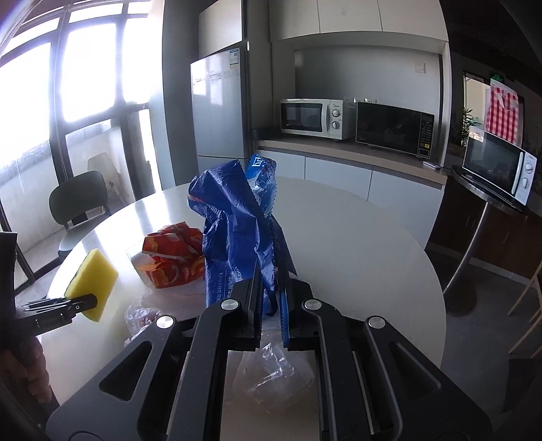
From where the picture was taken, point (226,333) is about 6.8 cm away.
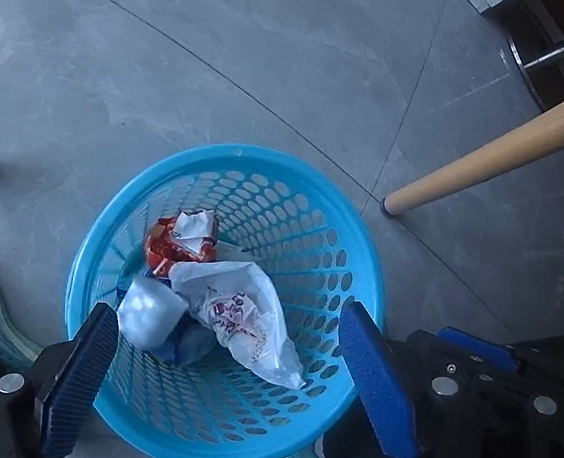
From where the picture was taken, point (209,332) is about 42.8 cm away.
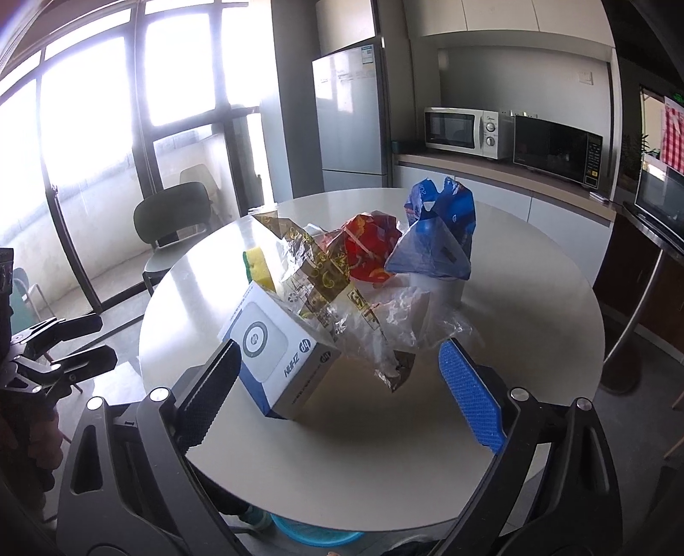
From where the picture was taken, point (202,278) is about 40.2 cm away.
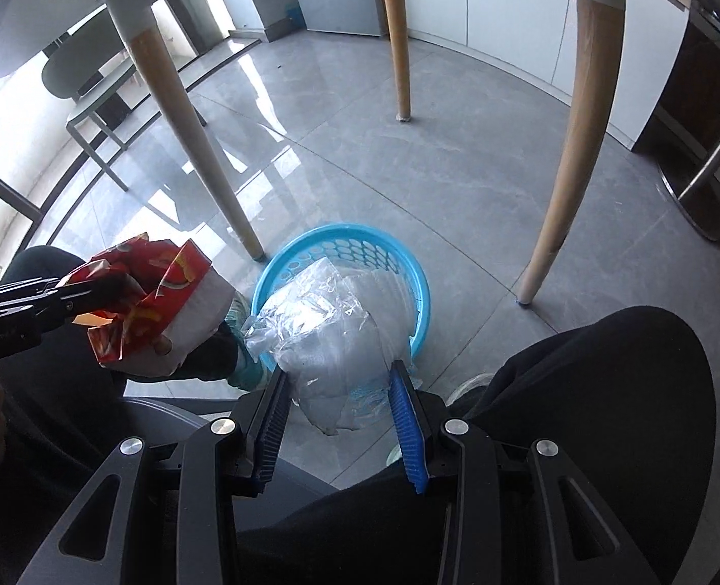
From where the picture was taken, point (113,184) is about 110.6 cm away.
